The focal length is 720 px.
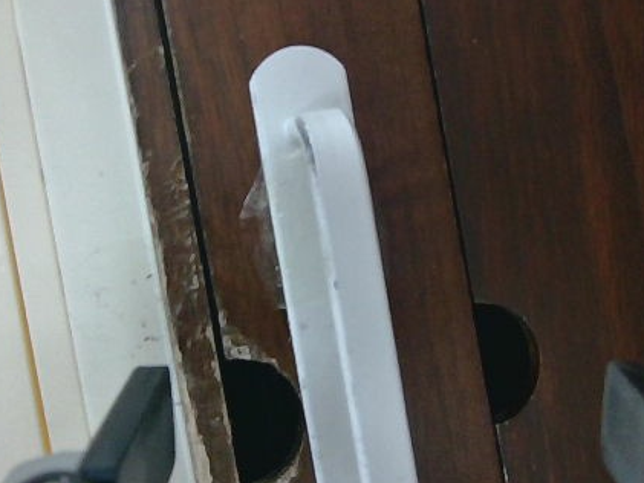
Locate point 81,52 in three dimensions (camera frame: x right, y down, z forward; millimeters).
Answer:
(-71, -56, 209)

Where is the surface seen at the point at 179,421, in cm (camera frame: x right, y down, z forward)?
(-4.2, 5.3, 21.8)

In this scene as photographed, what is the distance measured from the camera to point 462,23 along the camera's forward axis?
0.724 feet

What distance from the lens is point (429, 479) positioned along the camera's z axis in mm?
226

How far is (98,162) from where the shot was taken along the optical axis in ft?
0.693

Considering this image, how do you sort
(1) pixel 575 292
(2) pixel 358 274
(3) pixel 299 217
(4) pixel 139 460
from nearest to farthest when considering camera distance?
(4) pixel 139 460
(2) pixel 358 274
(3) pixel 299 217
(1) pixel 575 292

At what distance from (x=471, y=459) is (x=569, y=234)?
0.254 ft

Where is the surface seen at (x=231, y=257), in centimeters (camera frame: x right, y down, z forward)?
(-2.7, 0.5, 21.3)

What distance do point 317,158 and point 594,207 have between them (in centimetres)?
10.3

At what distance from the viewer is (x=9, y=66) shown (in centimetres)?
20.6

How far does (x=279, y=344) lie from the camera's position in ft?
0.708

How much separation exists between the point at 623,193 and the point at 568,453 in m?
0.086

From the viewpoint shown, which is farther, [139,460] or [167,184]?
[167,184]

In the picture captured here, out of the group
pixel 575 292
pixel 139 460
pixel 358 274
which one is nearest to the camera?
pixel 139 460

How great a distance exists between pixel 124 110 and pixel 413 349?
0.371 ft

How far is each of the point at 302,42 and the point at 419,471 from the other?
13.6 cm

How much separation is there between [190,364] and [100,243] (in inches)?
1.74

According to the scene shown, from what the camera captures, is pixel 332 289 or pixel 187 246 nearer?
pixel 332 289

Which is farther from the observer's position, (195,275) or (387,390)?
(195,275)

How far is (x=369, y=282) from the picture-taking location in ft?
0.602

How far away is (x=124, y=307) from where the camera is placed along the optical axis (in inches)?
8.46

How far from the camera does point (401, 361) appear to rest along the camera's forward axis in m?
0.223

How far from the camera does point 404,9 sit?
0.714 ft
